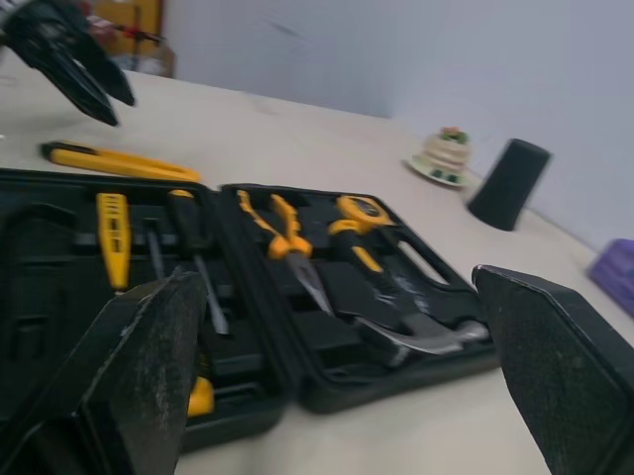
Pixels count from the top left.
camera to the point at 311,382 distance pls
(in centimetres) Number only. 20.9
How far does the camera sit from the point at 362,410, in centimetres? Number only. 23.0
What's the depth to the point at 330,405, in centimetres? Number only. 21.1
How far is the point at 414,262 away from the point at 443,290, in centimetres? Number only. 3.4
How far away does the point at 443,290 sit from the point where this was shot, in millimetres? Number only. 329
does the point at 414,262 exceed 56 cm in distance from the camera No.
